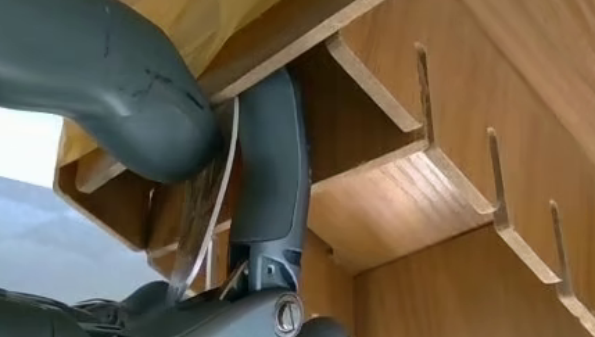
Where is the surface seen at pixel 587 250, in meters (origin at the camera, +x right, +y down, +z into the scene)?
(0.064, 0.018, 0.138)

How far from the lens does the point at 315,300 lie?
212 mm

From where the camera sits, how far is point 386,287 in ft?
0.72

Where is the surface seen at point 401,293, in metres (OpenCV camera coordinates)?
(0.036, 0.044, 0.215)

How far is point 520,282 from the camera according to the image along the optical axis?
0.19 metres

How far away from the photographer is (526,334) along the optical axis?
0.588 ft

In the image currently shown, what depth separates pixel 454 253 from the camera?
0.20 meters

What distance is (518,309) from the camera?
0.605 ft

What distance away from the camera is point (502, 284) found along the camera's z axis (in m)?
0.19

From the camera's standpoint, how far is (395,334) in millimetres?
211

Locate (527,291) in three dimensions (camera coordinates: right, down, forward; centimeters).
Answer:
(6.8, 3.7, 18.5)

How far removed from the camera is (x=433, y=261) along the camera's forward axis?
21.0cm
